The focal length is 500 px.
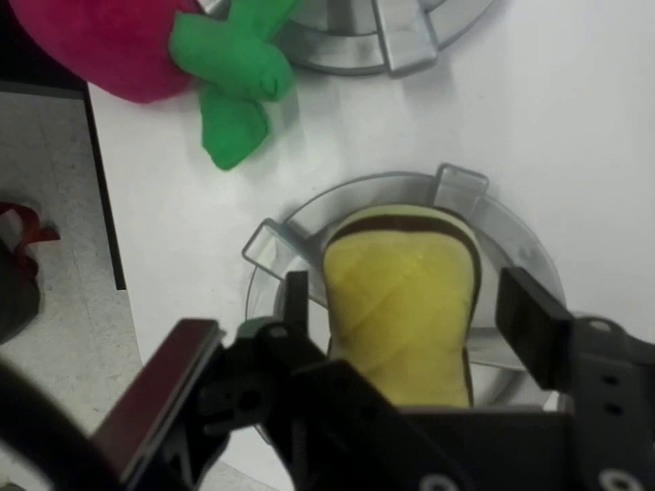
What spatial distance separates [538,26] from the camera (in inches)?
7.15

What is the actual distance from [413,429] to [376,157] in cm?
13.6

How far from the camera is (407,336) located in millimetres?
138

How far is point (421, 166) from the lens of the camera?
20.0cm

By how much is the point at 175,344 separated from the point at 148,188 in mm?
125

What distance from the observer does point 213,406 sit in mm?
109

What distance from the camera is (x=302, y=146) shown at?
20.5 cm

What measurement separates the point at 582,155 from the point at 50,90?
55.4 cm

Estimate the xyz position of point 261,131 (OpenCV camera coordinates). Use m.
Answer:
(-0.024, -0.042, 0.184)

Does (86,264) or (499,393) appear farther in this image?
(86,264)

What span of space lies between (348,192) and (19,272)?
0.673m

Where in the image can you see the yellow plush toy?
[402,293]

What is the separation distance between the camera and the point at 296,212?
8.10 inches

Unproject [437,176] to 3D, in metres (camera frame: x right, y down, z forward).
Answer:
(0.041, -0.025, 0.186)

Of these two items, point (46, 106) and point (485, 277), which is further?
point (46, 106)

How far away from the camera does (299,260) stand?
19.4cm

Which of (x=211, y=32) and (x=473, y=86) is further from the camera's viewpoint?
(x=473, y=86)

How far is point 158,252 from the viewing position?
0.743 ft
